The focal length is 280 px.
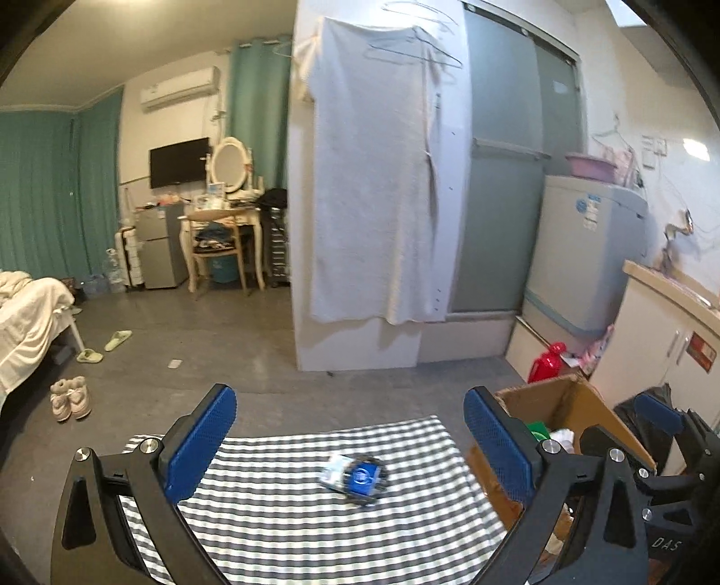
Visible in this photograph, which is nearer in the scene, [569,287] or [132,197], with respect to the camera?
[569,287]

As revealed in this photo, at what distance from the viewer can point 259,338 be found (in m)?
1.65

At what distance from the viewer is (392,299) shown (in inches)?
46.46

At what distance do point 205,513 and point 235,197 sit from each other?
2.53 meters

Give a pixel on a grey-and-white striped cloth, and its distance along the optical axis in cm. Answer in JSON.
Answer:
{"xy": [292, 518], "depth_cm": 28.8}

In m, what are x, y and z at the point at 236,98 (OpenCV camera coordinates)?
(-1.080, -2.021, 1.926)

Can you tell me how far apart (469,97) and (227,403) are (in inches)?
55.04

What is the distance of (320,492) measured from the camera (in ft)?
1.08

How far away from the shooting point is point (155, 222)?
2037 millimetres

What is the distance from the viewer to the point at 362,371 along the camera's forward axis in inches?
54.79

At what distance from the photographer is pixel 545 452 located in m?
0.06

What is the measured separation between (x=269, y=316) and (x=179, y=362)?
2.375ft

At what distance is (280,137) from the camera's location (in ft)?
7.05

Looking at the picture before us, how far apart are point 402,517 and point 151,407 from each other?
1.27m

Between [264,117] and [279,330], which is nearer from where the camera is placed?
[279,330]

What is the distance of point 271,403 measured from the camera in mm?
1162

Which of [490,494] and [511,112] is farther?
[511,112]

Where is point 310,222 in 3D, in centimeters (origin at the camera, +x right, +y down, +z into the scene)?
(-15.0, -33.5, 103.2)
